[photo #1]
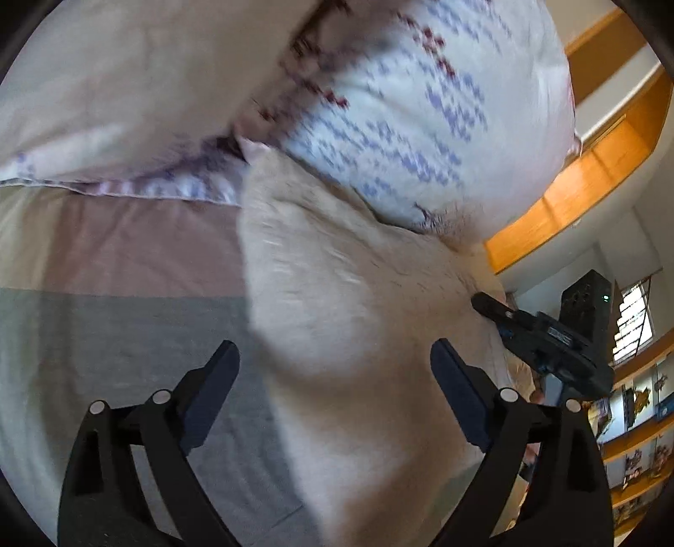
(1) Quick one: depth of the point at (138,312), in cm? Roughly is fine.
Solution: 12
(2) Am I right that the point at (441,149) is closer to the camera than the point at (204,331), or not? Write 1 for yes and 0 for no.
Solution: 0
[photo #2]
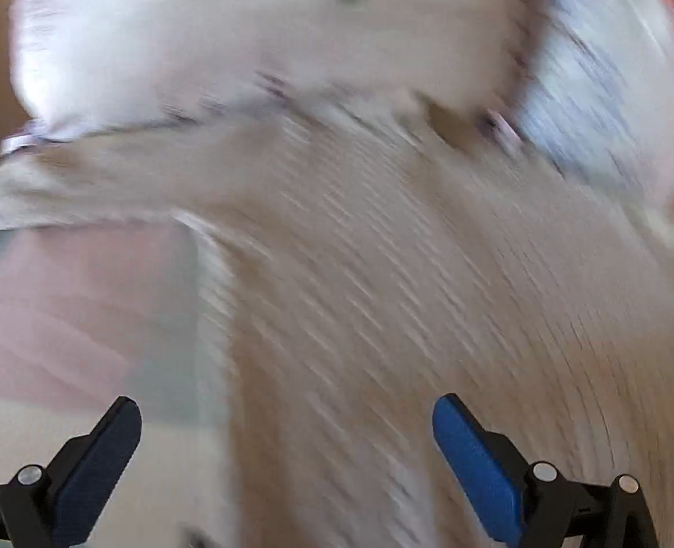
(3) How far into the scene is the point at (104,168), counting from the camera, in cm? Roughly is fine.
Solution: 31
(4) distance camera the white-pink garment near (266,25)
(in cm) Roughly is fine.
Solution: 27
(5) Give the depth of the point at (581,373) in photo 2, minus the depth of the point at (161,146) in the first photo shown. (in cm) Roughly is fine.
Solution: 13
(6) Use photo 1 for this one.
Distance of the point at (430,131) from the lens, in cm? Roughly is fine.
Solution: 20
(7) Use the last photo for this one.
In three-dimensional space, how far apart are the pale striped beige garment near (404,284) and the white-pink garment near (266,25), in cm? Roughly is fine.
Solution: 27
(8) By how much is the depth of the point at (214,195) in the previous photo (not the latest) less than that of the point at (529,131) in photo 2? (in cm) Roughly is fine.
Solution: 23
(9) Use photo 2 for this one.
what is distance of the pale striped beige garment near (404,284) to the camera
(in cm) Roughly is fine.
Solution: 26
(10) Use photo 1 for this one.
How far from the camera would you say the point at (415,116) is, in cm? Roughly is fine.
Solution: 18
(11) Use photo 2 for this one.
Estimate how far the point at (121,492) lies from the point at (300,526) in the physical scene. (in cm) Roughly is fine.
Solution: 10
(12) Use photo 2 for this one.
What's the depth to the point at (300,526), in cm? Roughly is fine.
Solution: 14
